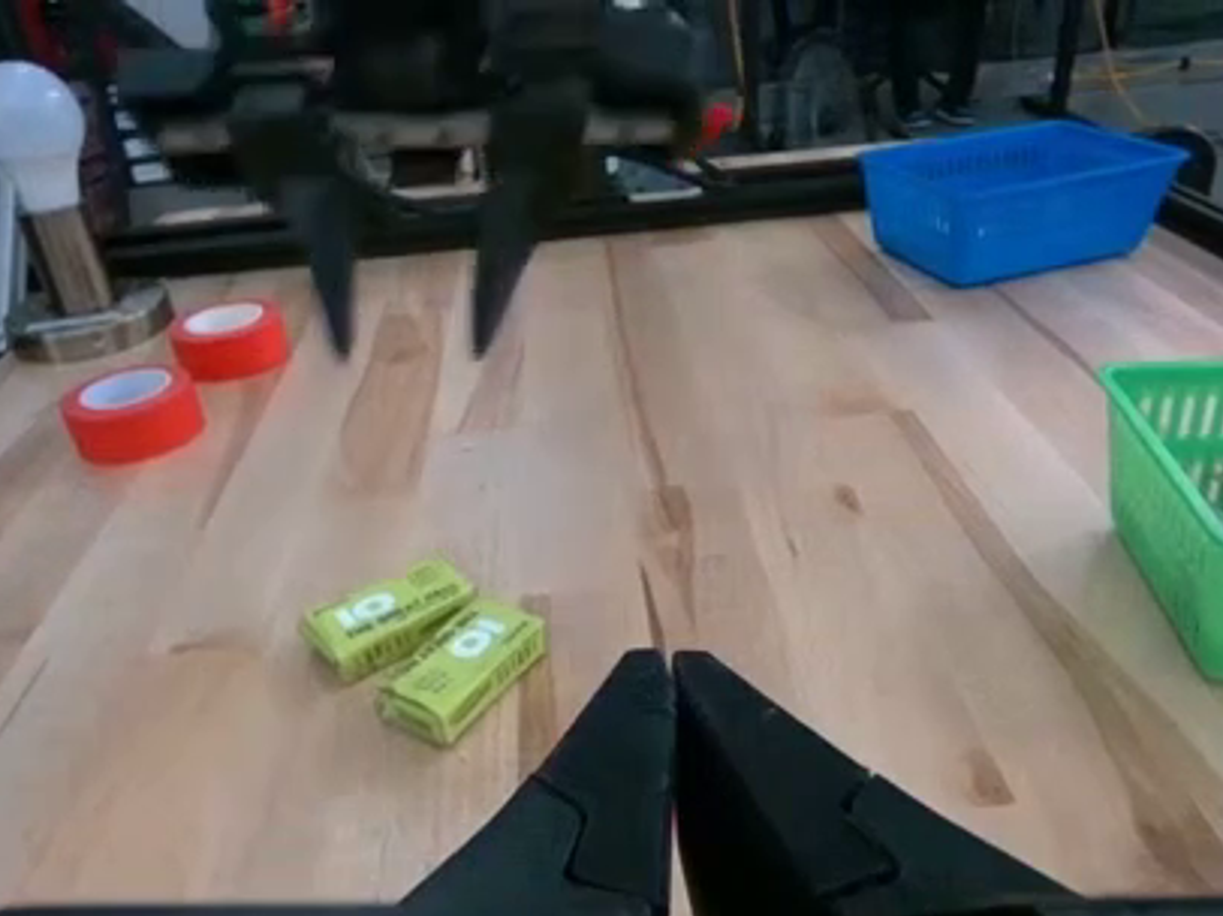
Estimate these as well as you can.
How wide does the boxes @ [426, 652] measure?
2.6 centimetres

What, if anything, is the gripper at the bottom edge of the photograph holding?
The gripper is not holding anything.

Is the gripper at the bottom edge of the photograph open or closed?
It is closed.

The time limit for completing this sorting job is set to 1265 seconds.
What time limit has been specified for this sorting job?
1265 seconds

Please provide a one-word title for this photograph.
Workbench

